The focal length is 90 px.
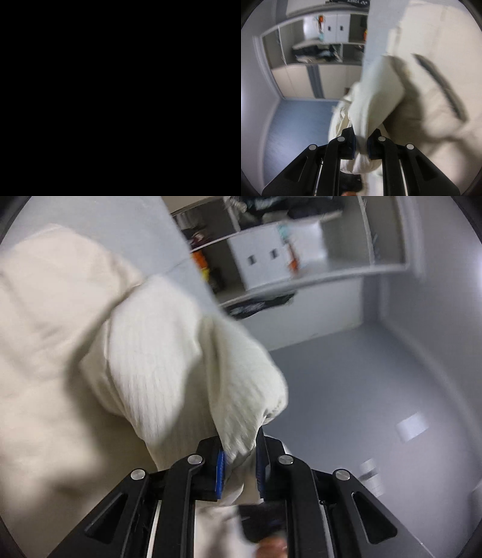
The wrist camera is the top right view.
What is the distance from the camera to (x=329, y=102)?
6.999ft

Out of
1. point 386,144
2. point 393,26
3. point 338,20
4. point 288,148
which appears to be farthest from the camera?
point 288,148

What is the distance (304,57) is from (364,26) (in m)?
1.28

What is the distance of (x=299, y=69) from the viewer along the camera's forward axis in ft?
4.71

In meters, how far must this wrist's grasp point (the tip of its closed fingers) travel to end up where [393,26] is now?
0.32

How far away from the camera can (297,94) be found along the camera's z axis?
193.5cm

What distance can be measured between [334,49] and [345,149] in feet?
5.54

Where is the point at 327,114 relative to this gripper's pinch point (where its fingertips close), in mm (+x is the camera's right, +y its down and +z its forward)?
(-751, 308, 1790)

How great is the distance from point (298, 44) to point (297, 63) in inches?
15.89

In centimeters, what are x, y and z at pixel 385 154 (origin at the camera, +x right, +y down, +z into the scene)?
(1.8, 4.1, 5.8)

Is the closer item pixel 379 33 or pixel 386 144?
pixel 386 144

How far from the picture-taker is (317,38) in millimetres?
1371

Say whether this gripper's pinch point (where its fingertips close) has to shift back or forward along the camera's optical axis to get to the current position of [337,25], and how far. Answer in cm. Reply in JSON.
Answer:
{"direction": "forward", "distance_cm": 91.6}

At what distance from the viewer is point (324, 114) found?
1.91 meters

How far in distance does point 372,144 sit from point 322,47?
1698mm

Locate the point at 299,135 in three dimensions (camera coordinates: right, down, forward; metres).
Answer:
(-1.260, 0.761, 1.496)

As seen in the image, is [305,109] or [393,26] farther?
[305,109]

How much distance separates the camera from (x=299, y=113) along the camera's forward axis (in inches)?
71.39

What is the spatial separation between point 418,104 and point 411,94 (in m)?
0.02

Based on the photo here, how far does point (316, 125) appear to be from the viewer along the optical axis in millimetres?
1715

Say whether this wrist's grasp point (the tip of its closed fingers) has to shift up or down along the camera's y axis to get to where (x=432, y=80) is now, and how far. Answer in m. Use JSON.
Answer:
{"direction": "up", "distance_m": 0.061}

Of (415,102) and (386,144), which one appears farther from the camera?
(415,102)

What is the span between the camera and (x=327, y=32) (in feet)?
3.63

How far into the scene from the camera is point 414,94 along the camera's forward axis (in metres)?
0.14

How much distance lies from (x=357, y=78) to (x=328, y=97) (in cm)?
88.3

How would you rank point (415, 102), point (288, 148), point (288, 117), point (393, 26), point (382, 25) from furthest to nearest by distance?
point (288, 117)
point (288, 148)
point (382, 25)
point (393, 26)
point (415, 102)

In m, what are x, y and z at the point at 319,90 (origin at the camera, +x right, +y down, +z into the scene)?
(-0.911, -0.180, 1.902)
